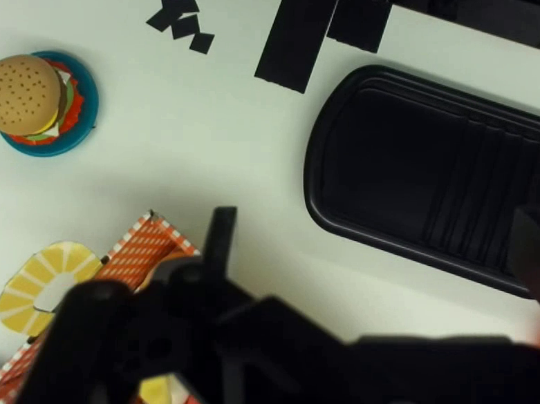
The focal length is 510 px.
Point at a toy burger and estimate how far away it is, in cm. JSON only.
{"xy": [19, 93], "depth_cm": 41.9}
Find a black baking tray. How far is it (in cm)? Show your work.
Position in the image: (396, 164)
Opposite edges: (426, 264), (483, 98)
Size in pixels = √((483 − 426)² + (264 − 98)²) = 176 px
True size ≈ 15.4 cm
Distance from the camera = focal length × true size ÷ size in pixels = 510 × 15.4 ÷ 176 = 44.6 cm
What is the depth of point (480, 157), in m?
0.464
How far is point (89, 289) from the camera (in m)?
0.108
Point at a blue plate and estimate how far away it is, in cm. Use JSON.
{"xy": [86, 116], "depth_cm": 47.3}
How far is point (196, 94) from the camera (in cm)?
48.2
